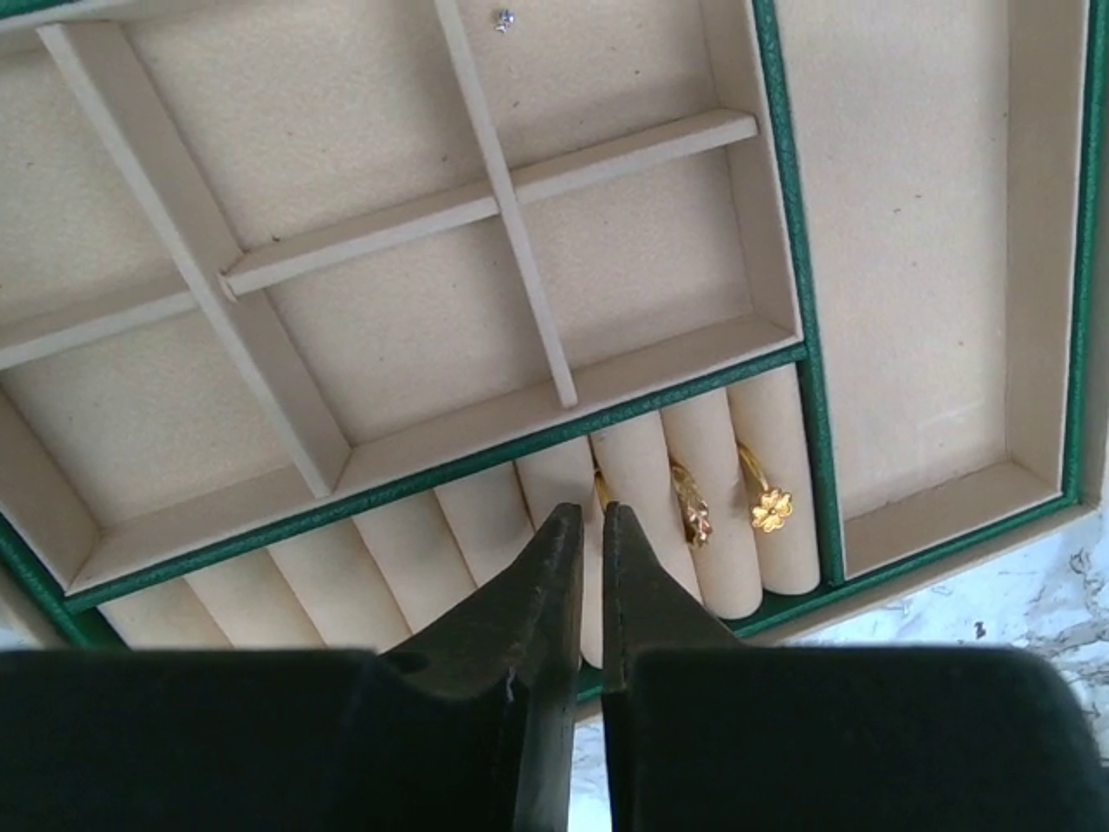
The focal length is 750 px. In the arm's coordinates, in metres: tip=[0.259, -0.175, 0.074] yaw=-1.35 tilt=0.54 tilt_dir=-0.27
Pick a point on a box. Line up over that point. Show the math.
Box: pixel (335, 247)
Going straight down, the gripper lands at: (572, 474)
Error right in the image ≈ -0.041 m
Error up in the image ≈ 0.054 m
Image right, in the arm's axes = (cos(yaw), sin(yaw)) = (cos(-1.35), sin(-1.35)) = (0.219, -0.976)
Image up, in the arm's axes = (-sin(yaw), cos(yaw)) = (0.976, 0.219)
Move = error right × image right + error up × image up = -0.041 × (0.219, -0.976) + 0.054 × (0.976, 0.219) = (0.044, 0.052) m
New position = tip + move = (0.259, -0.175) + (0.044, 0.052) = (0.303, -0.123) m
Distance to move = √(0.044² + 0.052²) = 0.068 m
Lined up to begin with (within 0.02 m)? 0.068 ≥ 0.02, so no
